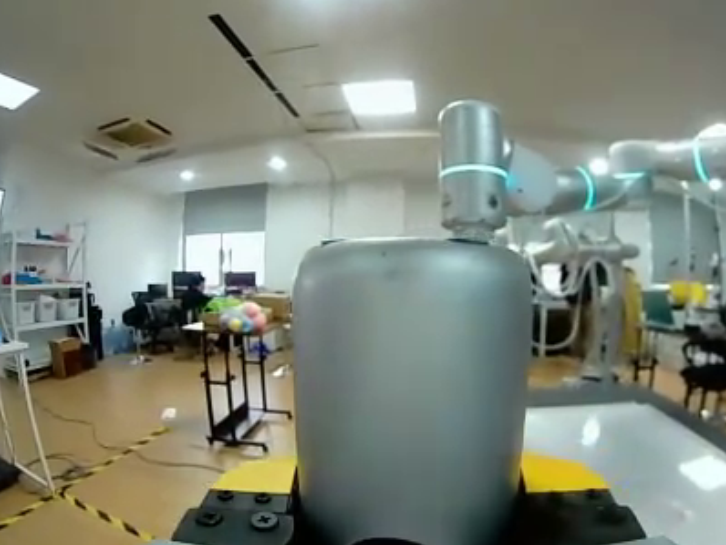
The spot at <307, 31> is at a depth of 221.4 cm.
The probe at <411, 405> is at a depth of 6.6 cm.
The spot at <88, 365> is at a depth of 358.9 cm.
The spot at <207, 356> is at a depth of 228.6 cm.
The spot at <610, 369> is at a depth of 194.8 cm.
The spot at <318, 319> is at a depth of 7.4 cm.
